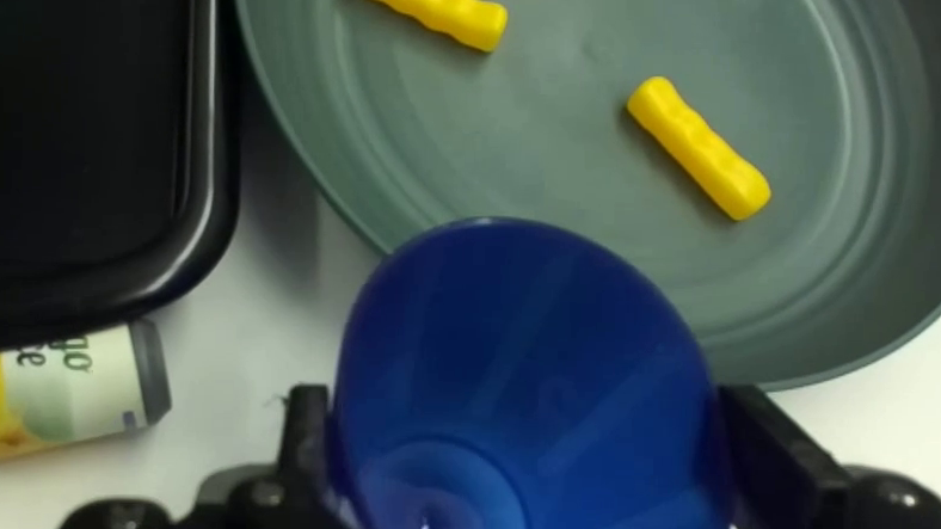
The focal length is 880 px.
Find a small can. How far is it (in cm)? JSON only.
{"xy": [49, 395], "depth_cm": 20.3}
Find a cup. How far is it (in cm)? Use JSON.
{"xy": [539, 361], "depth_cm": 18.4}
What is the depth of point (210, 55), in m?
0.240
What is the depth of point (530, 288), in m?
0.175
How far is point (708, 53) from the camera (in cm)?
30.4
